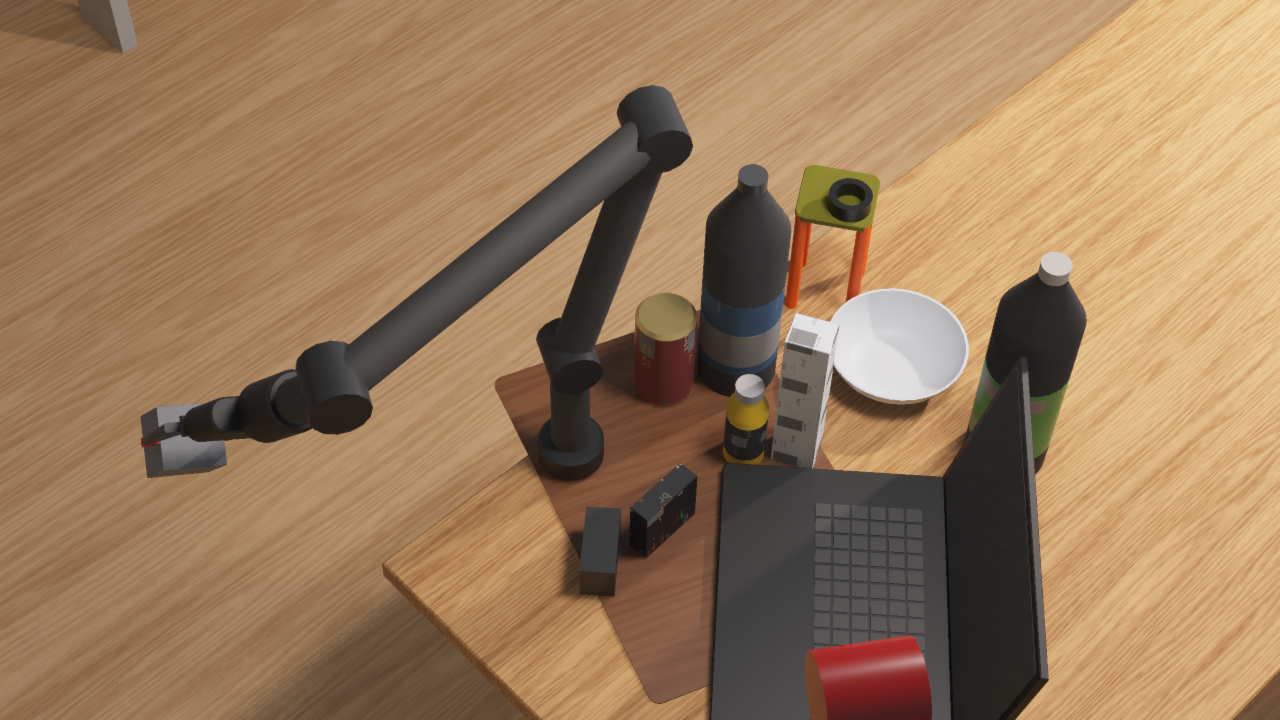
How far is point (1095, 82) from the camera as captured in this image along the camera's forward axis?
2495mm

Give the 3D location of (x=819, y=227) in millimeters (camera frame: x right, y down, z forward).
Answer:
(288, -213, 3175)

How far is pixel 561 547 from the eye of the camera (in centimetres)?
206.1

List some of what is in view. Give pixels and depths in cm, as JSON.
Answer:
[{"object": "bottle", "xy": [743, 284], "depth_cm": 202.7}, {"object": "box", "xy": [663, 510], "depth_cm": 201.2}]

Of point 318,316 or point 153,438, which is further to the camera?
point 318,316

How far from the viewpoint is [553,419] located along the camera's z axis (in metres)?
2.059

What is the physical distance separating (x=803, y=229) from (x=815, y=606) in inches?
16.50

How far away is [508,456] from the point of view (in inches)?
113.88

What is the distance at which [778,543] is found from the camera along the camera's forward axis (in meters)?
2.052

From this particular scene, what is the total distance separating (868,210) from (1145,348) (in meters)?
0.371

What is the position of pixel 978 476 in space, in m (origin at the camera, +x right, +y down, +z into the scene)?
(0.340, 0.117, 1.990)

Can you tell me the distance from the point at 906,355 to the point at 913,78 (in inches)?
50.14

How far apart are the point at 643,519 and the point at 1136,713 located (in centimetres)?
52.4

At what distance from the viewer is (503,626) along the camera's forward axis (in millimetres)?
2002

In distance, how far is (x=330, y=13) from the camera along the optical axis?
346.3 centimetres

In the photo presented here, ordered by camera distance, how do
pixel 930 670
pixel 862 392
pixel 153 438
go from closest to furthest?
pixel 153 438 → pixel 930 670 → pixel 862 392

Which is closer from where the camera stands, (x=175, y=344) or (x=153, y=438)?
(x=153, y=438)

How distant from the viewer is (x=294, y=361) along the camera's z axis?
9.819 ft
